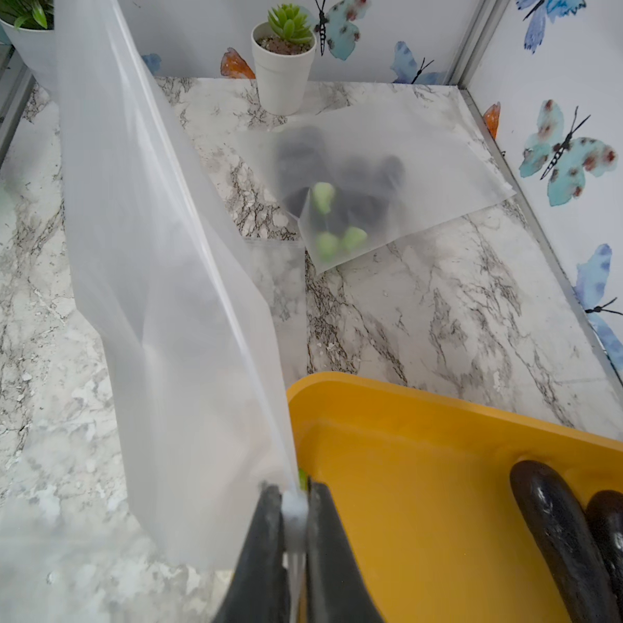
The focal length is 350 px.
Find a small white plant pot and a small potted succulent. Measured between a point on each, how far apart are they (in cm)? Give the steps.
Small white plant pot: pixel (281, 70), depth: about 47.5 cm
Small potted succulent: pixel (281, 37), depth: about 47.8 cm
Difference in the image plane: about 4.4 cm
Depth difference = 47.8 - 47.5 = 0.3 cm
Straight-line distance = sqrt(difference in the image plane^2 + depth difference^2) = sqrt(4.4^2 + 0.3^2) = 4.4 cm
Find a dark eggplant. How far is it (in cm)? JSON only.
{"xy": [544, 496], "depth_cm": 28.2}
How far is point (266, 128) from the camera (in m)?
0.523
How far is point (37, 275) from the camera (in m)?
0.381
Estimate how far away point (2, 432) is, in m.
0.308
